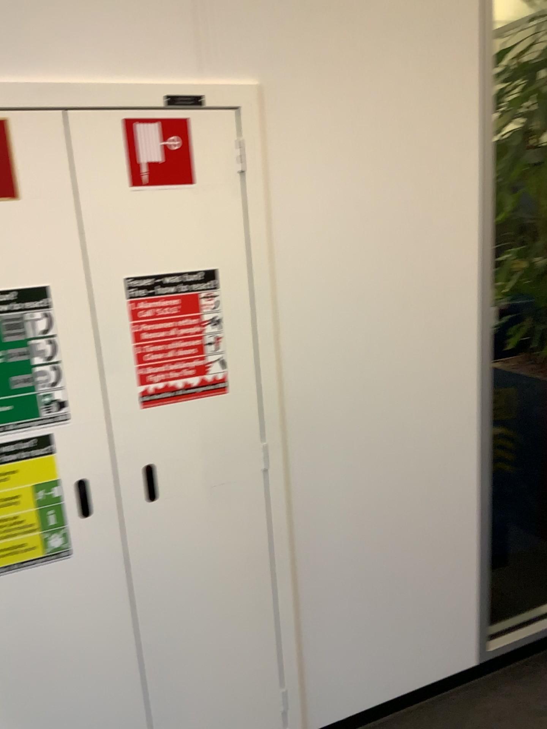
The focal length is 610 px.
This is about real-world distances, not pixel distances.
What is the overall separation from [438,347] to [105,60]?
1030 millimetres

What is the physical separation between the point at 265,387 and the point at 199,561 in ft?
1.44

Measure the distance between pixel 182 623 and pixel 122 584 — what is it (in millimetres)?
188

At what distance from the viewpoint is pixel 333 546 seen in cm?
159

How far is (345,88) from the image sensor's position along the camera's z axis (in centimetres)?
137

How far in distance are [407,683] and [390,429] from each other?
0.80 meters

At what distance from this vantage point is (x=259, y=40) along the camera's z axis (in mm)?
1279

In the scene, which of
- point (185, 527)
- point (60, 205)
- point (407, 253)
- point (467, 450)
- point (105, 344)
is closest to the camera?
point (60, 205)

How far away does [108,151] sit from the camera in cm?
120

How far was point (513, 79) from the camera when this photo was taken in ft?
8.00

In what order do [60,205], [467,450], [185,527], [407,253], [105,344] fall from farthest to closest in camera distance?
[467,450] → [407,253] → [185,527] → [105,344] → [60,205]

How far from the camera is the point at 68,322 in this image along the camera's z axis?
4.02 feet

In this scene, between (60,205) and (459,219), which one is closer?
(60,205)

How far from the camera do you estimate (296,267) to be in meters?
1.41

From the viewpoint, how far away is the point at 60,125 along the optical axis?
1.15 metres

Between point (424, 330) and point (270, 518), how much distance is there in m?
0.62

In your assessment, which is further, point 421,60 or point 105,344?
point 421,60

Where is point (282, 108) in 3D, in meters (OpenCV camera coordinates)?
(0.02, -0.54, 1.33)

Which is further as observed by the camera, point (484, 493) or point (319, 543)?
point (484, 493)

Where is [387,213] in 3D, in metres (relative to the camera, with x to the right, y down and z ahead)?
(0.28, -0.35, 1.47)

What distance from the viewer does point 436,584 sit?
175 centimetres

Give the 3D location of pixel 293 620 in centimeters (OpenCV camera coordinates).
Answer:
(6, 69, 159)

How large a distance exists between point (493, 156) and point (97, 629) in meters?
2.13
